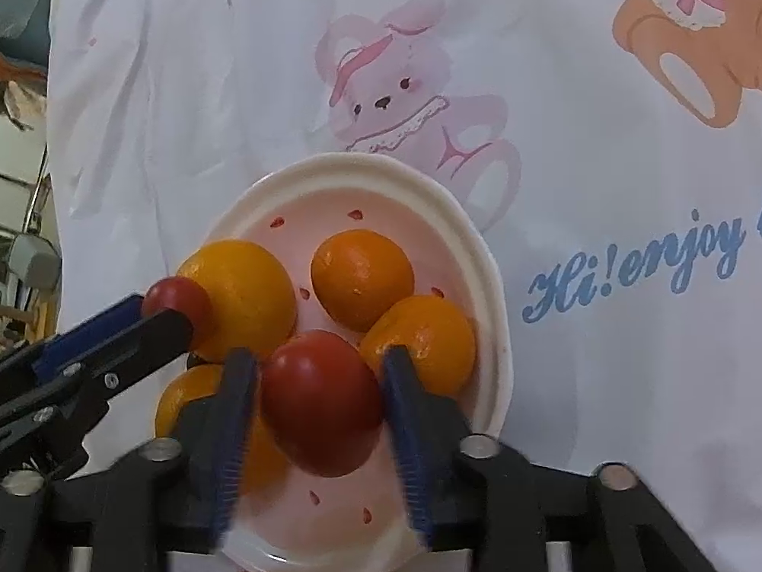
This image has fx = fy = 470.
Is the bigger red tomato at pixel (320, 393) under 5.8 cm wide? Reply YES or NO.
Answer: YES
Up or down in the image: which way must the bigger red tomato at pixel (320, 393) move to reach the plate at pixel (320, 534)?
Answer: down
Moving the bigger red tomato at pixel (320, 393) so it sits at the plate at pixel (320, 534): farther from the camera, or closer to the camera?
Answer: farther
